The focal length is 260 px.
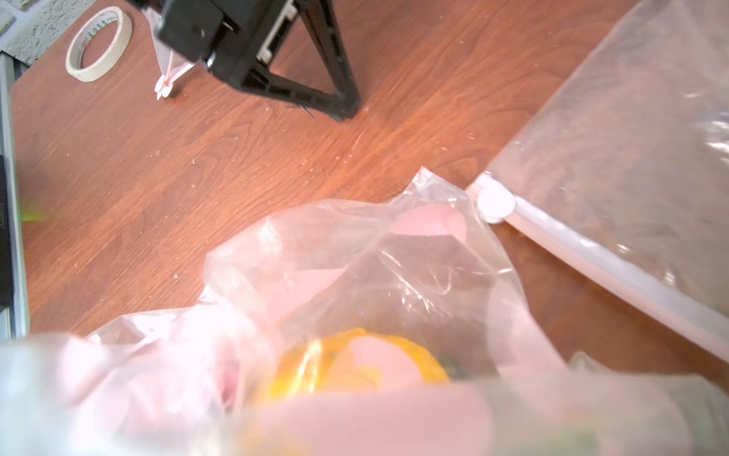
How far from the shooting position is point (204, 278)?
17.0 cm

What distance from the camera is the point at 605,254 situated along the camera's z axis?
0.108 metres

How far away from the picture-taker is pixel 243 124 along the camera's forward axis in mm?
195

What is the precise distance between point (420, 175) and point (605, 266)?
8.8 cm

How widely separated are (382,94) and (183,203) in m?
0.162

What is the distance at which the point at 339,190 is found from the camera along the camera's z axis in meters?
0.158

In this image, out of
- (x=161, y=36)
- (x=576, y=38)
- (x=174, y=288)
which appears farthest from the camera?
(x=174, y=288)

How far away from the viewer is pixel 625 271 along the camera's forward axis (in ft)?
0.340

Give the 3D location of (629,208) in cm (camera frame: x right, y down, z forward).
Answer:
(12.2, -0.6, 11.2)

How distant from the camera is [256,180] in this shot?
7.01 inches

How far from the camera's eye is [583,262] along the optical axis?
0.109m

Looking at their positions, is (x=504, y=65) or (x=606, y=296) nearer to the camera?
(x=606, y=296)

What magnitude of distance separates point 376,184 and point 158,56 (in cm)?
25.0

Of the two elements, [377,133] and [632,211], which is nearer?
[632,211]

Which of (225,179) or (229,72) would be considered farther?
(225,179)

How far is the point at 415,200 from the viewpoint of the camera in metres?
0.141

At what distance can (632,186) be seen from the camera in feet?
0.373

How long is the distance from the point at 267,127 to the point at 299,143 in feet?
0.103

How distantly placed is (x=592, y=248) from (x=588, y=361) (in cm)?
4.4

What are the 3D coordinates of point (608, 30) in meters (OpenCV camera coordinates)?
(0.137, -0.096, 0.136)

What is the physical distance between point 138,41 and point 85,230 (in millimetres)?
188

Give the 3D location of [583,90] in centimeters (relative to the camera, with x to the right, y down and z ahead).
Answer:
(11.8, -6.4, 13.1)

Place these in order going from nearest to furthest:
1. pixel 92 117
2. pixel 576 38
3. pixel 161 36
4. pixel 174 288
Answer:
pixel 161 36 < pixel 576 38 < pixel 174 288 < pixel 92 117
